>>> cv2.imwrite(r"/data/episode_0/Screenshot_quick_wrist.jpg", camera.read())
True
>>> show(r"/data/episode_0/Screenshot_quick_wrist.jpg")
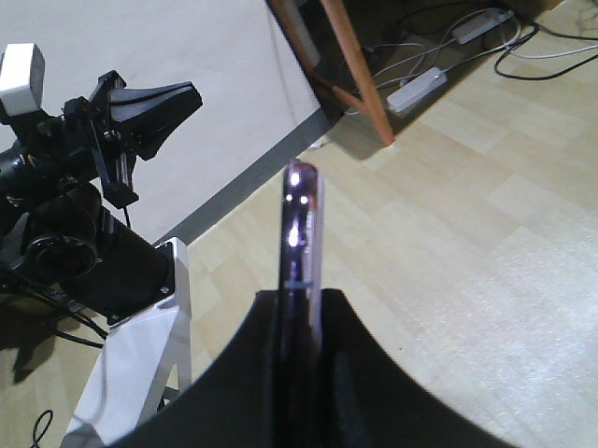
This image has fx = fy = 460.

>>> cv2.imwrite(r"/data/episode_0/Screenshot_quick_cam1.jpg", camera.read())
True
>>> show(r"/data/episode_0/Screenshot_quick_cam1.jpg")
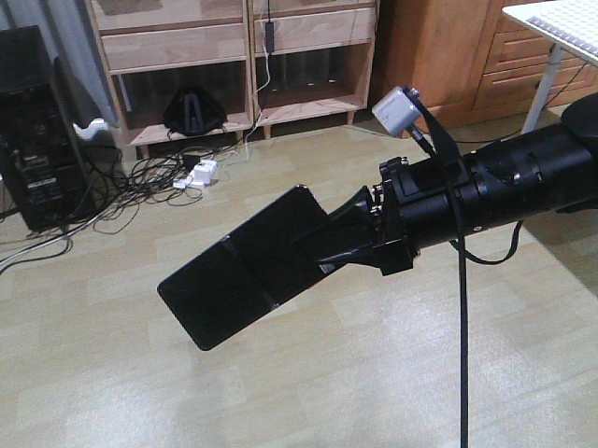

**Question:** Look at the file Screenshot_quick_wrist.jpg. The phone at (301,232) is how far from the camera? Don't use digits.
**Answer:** four inches

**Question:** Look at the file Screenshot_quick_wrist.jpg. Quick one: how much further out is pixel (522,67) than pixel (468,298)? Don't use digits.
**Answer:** fifteen inches

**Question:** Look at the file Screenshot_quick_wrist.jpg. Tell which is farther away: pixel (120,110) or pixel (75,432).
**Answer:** pixel (75,432)

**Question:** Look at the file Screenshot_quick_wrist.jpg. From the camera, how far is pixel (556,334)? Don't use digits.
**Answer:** forty-one inches

